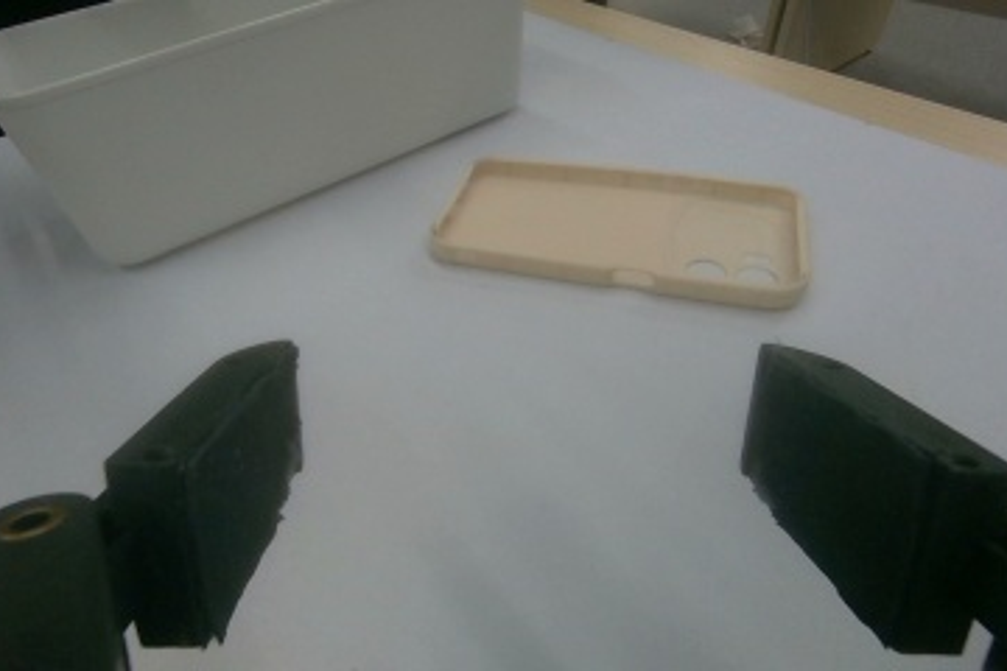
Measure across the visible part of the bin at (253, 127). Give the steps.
True size ≈ 25.5 cm
Edges: (27, 157), (520, 30)
Size in the image = sqrt((520 - 27)^2 + (157 - 30)^2) = 509 px
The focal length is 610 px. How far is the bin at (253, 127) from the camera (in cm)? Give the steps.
Distance from the camera = focal length * true size / size in the image = 610 * 25.5 / 509 = 30.6 cm
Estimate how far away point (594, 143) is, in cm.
35.3
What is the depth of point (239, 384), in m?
0.081
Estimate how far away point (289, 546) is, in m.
0.196
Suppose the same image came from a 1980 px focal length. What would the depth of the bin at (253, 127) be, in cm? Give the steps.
Distance from the camera = focal length * true size / size in the image = 1980 * 25.5 / 509 = 99.2 cm
